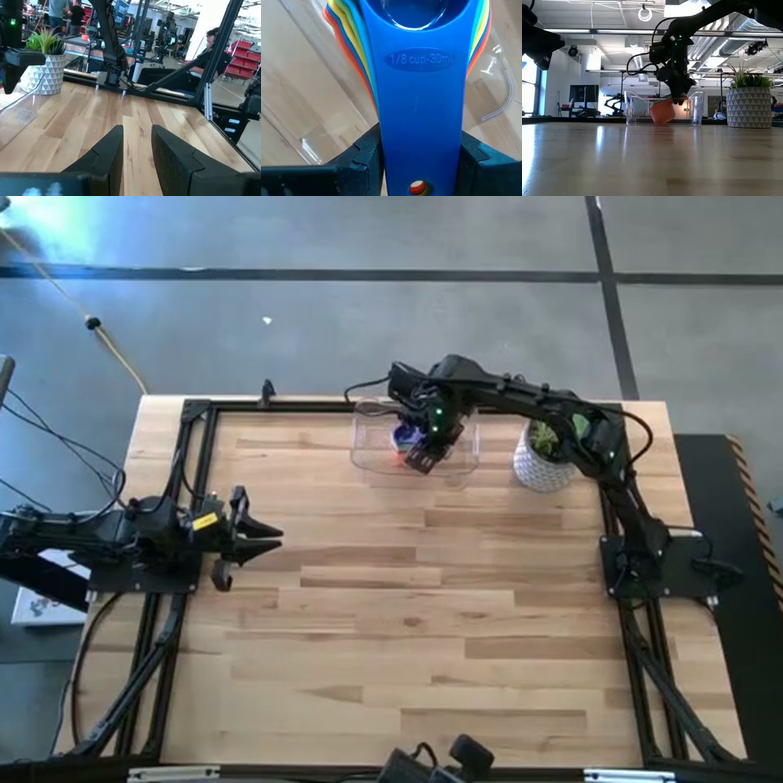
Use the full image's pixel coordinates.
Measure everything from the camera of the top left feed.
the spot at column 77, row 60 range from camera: 65 inches
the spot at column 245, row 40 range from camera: 181 inches
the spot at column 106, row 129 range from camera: 19 inches
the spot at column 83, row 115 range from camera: 20 inches
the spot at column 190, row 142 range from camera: 20 inches
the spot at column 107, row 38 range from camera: 25 inches
